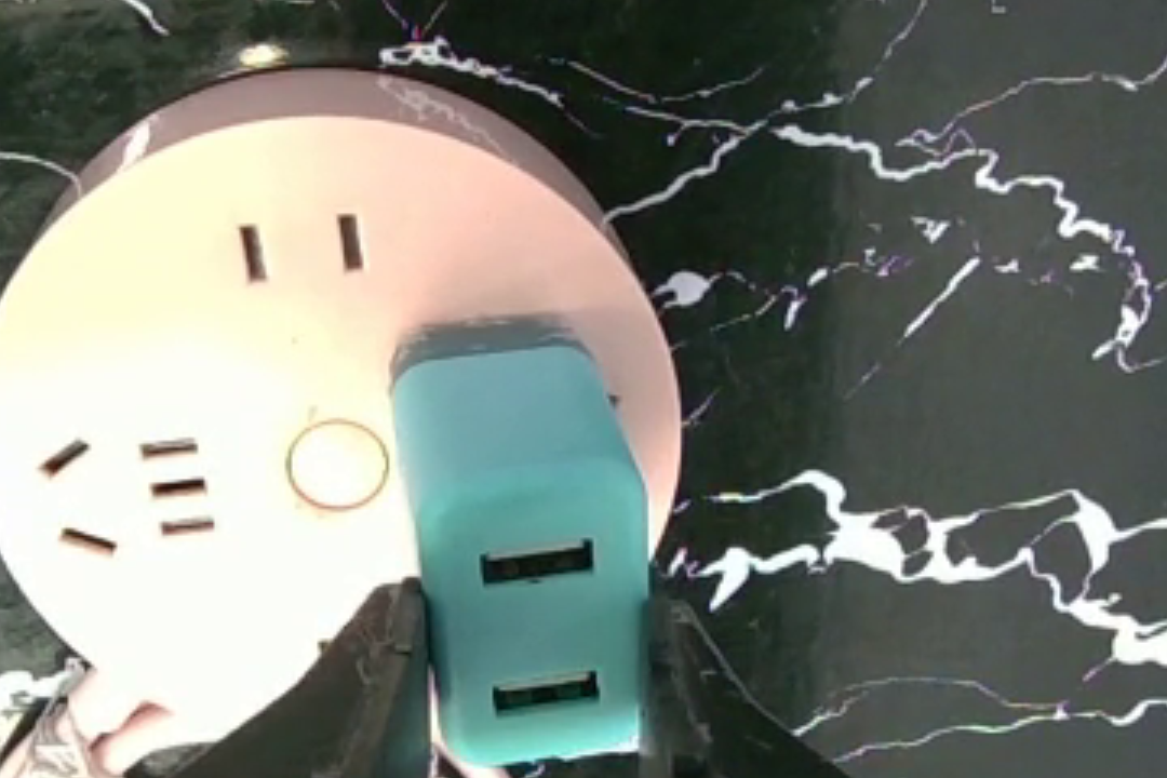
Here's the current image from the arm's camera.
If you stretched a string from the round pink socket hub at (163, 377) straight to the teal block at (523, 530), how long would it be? 6.1 centimetres
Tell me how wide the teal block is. 2.6 centimetres
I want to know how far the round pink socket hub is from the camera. 17.1 centimetres
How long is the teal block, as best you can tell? 5.9 centimetres
